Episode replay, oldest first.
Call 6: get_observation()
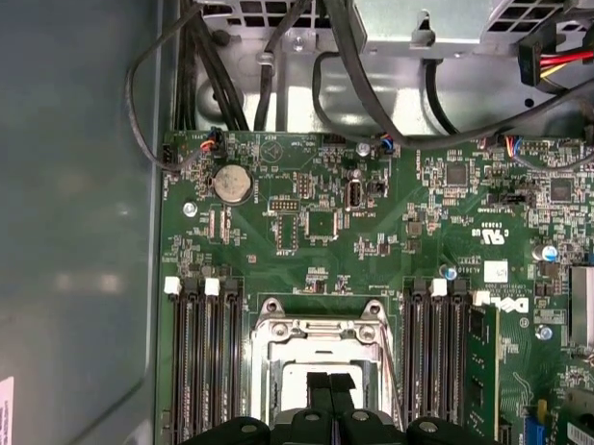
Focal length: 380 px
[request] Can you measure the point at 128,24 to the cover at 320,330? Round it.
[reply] Around 0.18 m.
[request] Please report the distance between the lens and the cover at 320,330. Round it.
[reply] Around 0.20 m.
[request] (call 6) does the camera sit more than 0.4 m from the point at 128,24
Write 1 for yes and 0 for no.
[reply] 0
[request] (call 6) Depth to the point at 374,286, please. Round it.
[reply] Around 0.21 m.
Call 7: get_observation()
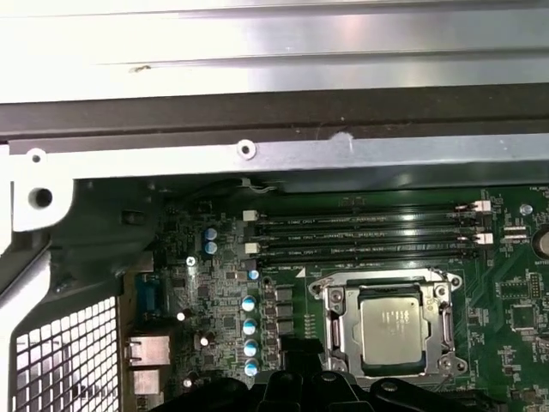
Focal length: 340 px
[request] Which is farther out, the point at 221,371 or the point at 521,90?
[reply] The point at 221,371.
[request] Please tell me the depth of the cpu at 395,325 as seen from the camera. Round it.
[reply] Around 0.22 m.
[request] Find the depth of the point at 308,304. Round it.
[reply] Around 0.23 m.
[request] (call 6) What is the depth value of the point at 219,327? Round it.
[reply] Around 0.20 m.
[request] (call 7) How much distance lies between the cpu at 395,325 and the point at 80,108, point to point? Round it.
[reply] Around 0.21 m.
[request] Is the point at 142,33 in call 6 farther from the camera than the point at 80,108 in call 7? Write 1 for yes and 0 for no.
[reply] 1
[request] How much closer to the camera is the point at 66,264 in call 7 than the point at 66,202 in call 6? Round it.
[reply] 0.02 m.
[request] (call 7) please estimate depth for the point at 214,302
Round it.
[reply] Around 0.23 m.
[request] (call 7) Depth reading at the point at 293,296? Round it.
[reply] Around 0.23 m.
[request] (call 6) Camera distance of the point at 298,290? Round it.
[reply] Around 0.21 m.
